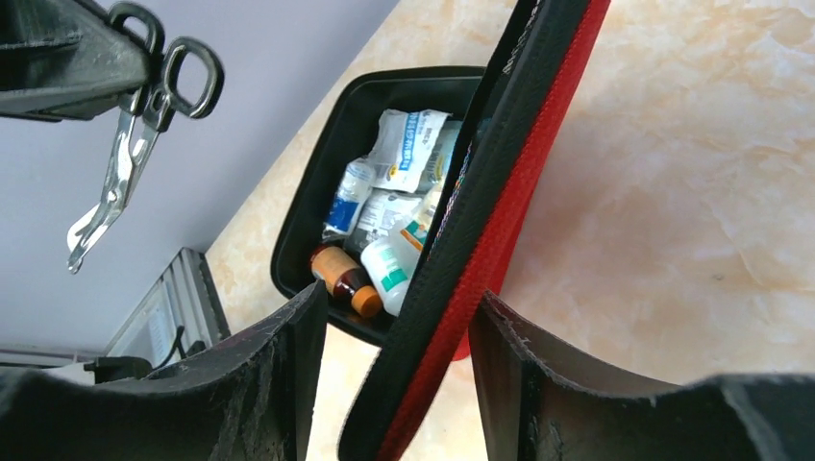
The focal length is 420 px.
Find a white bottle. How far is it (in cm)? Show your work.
Location: (378, 258)
Edges: (374, 284), (403, 269)
Span in the image = sqrt((403 - 374)^2 + (284 - 269)^2) = 33 px
Real span ≈ 3.1 cm
Distance = focal length * real span / span in the image = 420 * 3.1 / 33 = 39.5 cm
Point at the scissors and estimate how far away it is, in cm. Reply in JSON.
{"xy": [154, 103], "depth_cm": 19.4}
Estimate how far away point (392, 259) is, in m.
0.397
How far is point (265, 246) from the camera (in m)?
0.610
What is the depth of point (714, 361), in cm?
27.5
